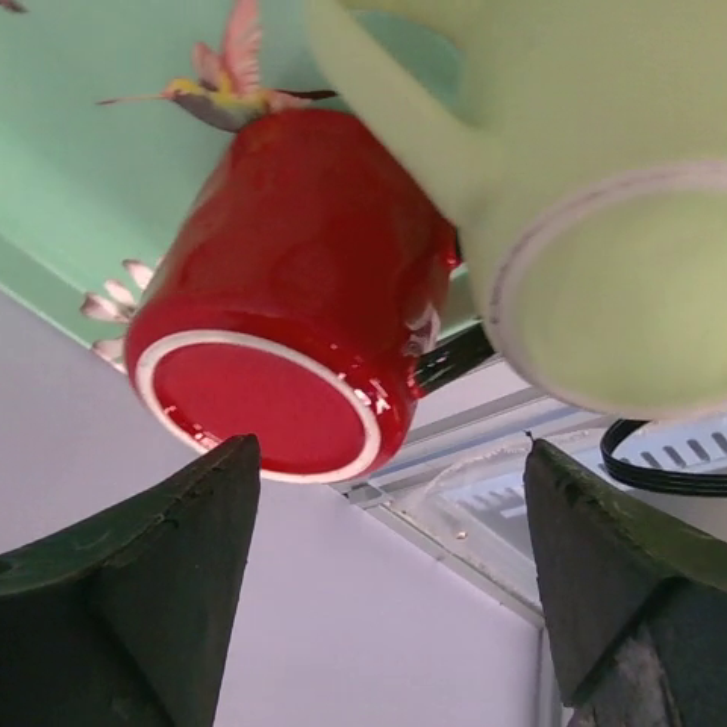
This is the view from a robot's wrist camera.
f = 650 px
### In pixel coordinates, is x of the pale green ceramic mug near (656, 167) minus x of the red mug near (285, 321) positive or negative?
positive

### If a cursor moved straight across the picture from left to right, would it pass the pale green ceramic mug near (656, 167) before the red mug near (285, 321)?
no

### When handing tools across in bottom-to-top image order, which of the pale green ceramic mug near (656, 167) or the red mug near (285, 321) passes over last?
the pale green ceramic mug

